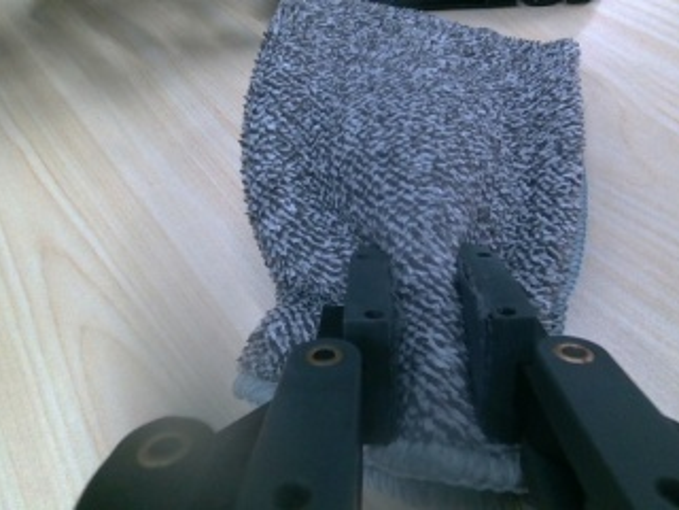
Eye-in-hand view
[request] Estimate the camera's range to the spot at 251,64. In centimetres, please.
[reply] Approximately 20.2 centimetres.
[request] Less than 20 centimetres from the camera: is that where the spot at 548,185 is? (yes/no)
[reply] Yes.
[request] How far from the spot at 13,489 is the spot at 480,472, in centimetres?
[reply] About 13.4 centimetres apart.
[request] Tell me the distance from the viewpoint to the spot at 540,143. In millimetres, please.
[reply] Somewhere near 114 millimetres.
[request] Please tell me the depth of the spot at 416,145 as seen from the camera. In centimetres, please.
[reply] The camera is 11.1 centimetres from the spot at 416,145.
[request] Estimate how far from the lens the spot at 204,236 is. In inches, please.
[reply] 6.5 inches.
